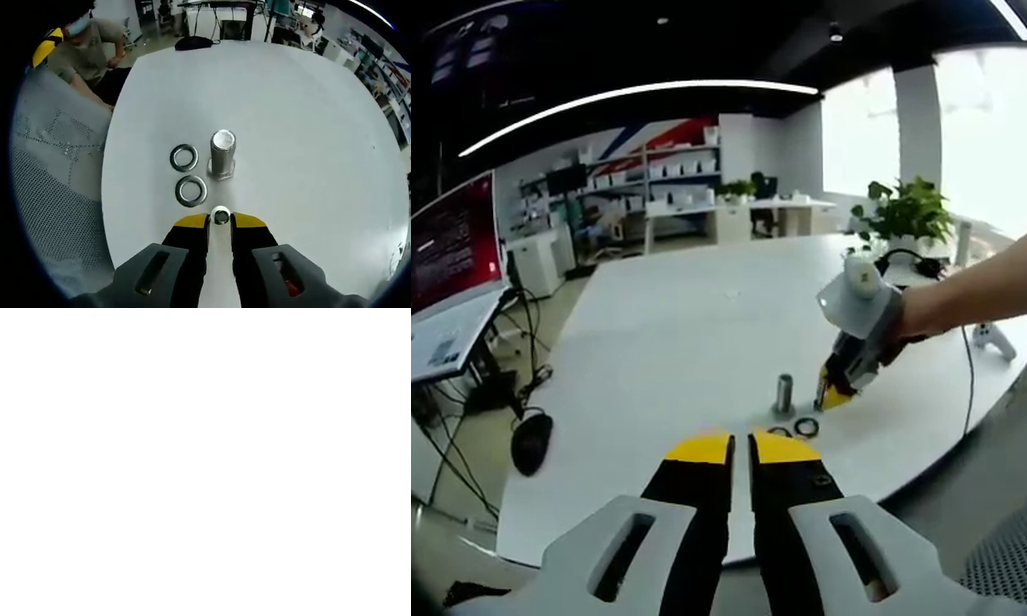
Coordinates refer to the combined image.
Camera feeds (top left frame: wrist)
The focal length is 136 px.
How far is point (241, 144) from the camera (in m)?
0.17
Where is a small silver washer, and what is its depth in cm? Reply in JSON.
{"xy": [220, 216], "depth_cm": 12.2}
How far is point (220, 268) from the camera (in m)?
0.11
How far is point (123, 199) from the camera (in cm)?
13.9
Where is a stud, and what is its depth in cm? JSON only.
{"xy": [222, 154], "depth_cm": 10.0}
